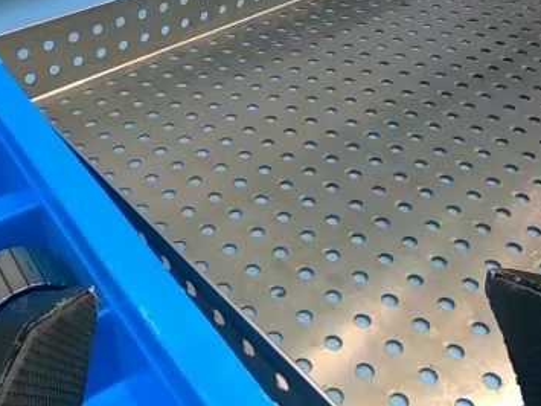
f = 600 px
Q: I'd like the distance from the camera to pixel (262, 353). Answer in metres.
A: It's about 0.173m away.
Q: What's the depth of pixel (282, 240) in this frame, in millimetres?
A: Approximately 259mm.
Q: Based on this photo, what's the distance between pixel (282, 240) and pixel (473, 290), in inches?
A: Looks like 3.1in.
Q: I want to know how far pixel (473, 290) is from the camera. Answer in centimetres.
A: Around 24.1cm.
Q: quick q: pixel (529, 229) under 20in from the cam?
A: Yes.
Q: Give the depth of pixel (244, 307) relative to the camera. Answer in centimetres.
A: Depth: 23.3cm.
